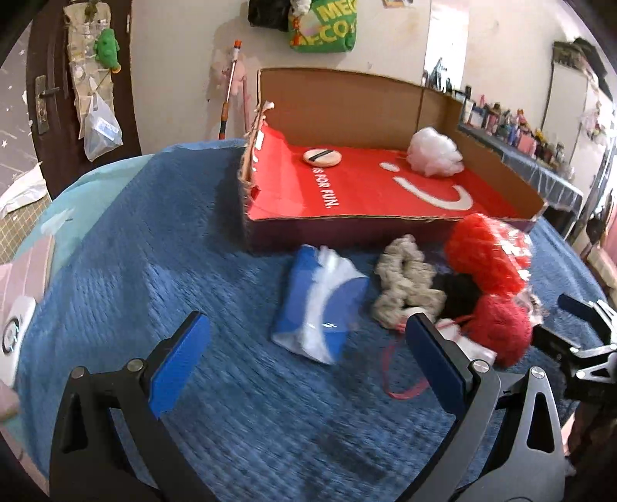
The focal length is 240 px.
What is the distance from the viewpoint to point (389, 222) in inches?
6.56

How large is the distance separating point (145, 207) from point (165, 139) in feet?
4.337

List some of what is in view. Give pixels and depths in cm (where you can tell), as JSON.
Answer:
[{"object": "cardboard box", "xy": [385, 232], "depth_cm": 17.6}, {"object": "blue-white packet", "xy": [320, 304], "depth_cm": 14.0}, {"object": "white mesh puff", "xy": [435, 151]}, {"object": "grey scrunchie", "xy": [405, 282], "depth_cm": 14.7}, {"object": "round powder puff", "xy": [320, 157], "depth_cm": 31.2}, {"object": "red plush", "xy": [499, 328], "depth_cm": 10.7}]

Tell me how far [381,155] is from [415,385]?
357 millimetres

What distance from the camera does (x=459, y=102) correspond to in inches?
12.02

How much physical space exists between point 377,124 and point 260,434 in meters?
0.431

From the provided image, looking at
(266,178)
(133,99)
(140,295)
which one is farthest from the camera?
(133,99)

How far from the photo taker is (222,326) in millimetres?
134

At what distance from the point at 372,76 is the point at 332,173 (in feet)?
0.629

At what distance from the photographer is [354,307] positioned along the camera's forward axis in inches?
5.96

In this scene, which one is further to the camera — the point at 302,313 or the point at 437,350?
the point at 302,313

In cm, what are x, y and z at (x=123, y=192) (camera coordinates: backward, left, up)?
(-26.0, 25.9, 7.7)

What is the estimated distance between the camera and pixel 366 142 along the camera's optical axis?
38.1 cm

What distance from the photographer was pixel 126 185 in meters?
0.277

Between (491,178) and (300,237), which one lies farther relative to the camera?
(491,178)

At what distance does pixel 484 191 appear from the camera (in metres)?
0.288

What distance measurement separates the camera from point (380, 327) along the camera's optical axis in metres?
0.143

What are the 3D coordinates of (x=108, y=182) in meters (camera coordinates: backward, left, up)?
(-0.295, 0.341, 0.110)
